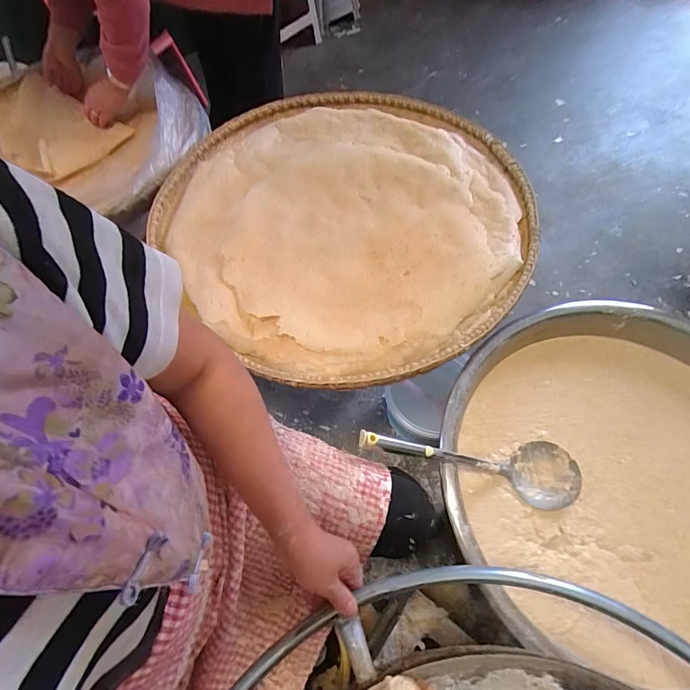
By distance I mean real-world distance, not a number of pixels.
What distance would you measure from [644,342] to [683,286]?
0.639m

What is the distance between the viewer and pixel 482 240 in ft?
2.482

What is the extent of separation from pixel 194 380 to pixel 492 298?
0.558m

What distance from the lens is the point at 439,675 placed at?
364 millimetres

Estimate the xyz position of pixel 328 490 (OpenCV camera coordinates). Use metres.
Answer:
(-0.022, 0.189, 0.505)

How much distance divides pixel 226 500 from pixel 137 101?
111.8 centimetres

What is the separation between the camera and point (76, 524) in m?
0.192

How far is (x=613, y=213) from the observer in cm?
125.1

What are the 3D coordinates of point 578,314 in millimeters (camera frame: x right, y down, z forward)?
(431, -56, 717)

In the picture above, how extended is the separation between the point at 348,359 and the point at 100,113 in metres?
1.087

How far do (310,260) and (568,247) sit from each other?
2.889ft

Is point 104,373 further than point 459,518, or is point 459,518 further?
point 459,518

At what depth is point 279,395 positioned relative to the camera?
1103 mm

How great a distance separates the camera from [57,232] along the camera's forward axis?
0.740 ft

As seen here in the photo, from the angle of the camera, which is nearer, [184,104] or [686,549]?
[686,549]

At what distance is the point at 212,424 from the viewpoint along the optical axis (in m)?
0.396

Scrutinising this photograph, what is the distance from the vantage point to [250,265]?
2.588 feet

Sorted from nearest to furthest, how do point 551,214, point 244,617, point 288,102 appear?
point 244,617 → point 288,102 → point 551,214

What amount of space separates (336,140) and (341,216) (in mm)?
222

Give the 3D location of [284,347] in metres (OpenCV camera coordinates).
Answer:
(-0.109, 0.004, 0.697)

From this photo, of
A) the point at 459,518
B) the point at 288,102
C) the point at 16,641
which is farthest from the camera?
the point at 288,102

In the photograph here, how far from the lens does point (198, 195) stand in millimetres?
914

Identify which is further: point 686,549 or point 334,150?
point 334,150
